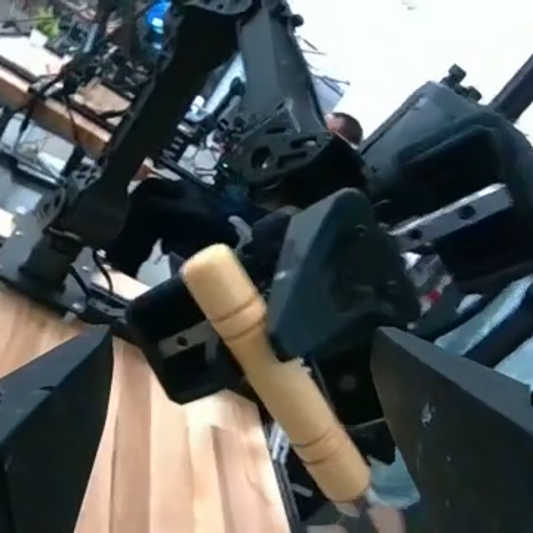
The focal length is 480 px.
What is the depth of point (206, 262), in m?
0.151
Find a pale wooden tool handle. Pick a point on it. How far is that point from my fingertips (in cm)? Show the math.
Where the fingertips would meet: pixel (241, 354), depth ≈ 11.0 cm
Pale wooden tool handle: pixel (225, 293), depth ≈ 15.2 cm
Forward = object depth − fingertip depth = 15.2 − 11.0 = 4.2 cm
Right of the fingertips ≈ -0.1 cm
Down from the fingertips ≈ -1.2 cm
Straight-line distance = √(forward² + right² + down²) = √(4.2² + (-0.1)² + (-1.2)²) = 4.4 cm
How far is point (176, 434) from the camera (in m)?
0.571
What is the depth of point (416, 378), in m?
0.086
